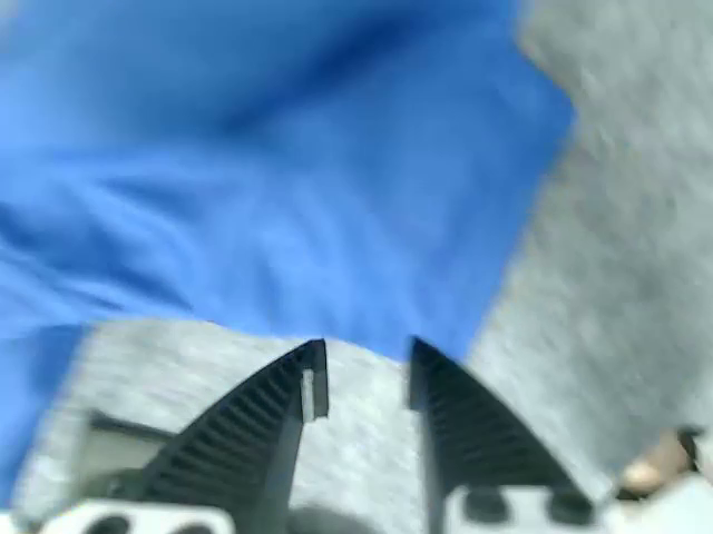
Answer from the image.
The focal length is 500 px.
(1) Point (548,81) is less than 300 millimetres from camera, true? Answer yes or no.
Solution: Yes
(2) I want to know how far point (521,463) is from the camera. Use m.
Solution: 0.086
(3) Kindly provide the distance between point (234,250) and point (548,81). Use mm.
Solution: 122
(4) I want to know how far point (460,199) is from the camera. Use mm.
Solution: 179
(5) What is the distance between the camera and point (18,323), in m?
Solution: 0.191
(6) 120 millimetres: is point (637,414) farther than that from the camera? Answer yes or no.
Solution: Yes
